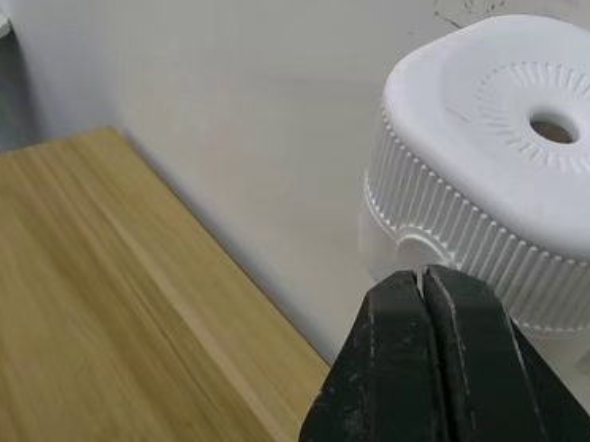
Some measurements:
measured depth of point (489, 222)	3.6 inches
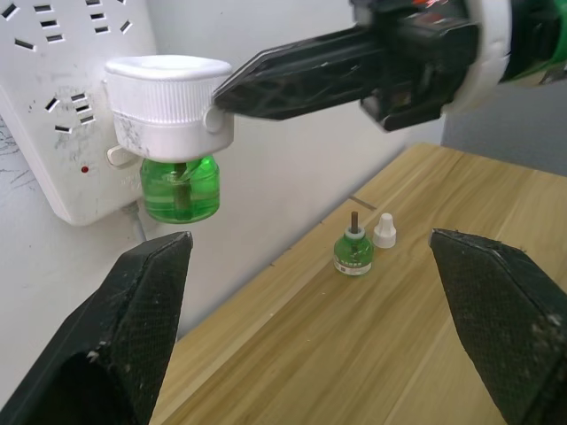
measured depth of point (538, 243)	16.9 inches
